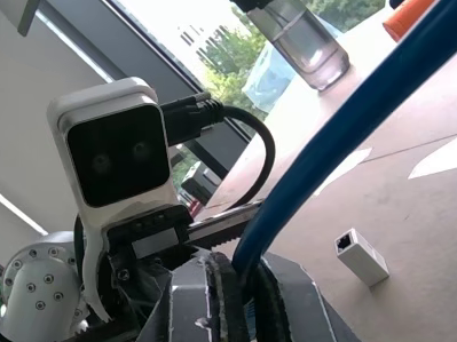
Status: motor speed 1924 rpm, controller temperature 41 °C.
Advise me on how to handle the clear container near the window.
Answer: Grip it gently around its sides and keep it upright, as it looks like glass and may hold liquid.
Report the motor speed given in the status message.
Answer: The motor speed is 1924 rpm.
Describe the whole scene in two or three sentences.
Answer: The tilted view shows a robot gripper holding a blue cable above a pale tabletop, with a small white block-shaped connector lying nearby. A white device with a glossy black face and a black cable is mounted on the left. A clear glass container and part of an orange object are near the top, with trees visible through a window.
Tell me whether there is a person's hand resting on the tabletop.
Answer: No, there isn't.
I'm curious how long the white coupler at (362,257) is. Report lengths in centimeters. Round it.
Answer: 4
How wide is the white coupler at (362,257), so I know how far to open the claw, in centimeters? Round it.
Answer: 2
